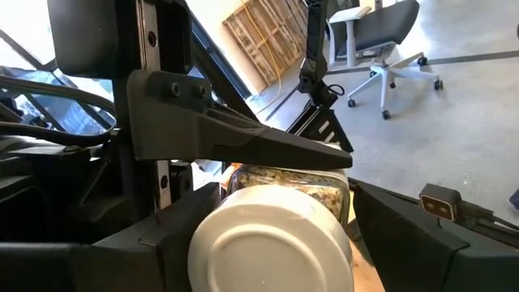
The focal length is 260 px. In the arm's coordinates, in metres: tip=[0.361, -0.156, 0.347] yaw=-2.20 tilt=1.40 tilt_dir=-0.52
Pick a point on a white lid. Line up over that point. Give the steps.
White lid: pixel (271, 246)
Going straight down, the gripper lands at: (286, 194)
Offset right in the picture ≈ 0.004 m
Offset up in the picture ≈ -0.041 m
Picture right, in the arm's axes = (cos(yaw), sin(yaw)) = (cos(-2.20), sin(-2.20)) = (-0.589, -0.808)
Picture up, in the arm's axes = (-sin(yaw), cos(yaw)) = (0.808, -0.589)
Move = offset right × picture right + offset up × picture up = 0.004 × (-0.589, -0.808) + (-0.041) × (0.808, -0.589) = (-0.035, 0.021) m
Goal = tip + move = (0.361, -0.156) + (-0.035, 0.021) = (0.326, -0.135) m
Distance to move = √((-0.035)² + 0.021²) = 0.041 m
Lined up before moving (within 0.02 m)? 0.041 ≥ 0.02, so no
